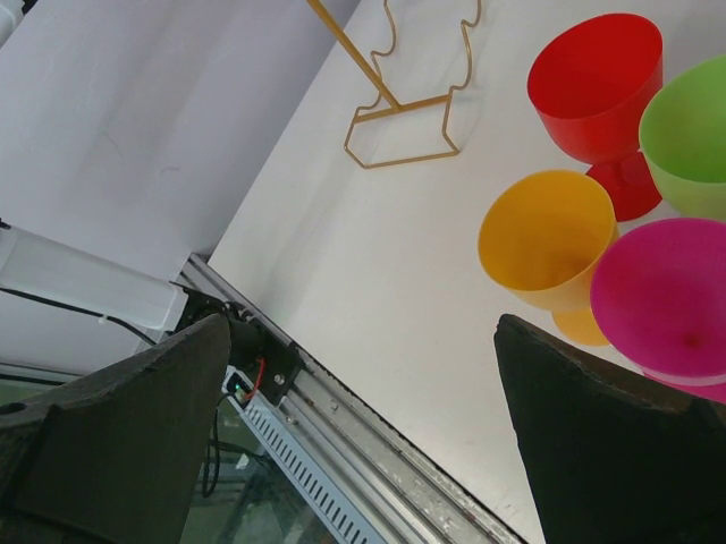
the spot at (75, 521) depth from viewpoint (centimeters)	7.1
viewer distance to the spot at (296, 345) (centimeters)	60.5
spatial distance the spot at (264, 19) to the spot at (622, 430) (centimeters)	88.3
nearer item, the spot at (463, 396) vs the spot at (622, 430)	spot at (622, 430)
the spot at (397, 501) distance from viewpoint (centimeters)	44.1
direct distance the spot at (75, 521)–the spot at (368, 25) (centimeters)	85.3
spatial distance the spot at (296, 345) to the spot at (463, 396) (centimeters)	25.4
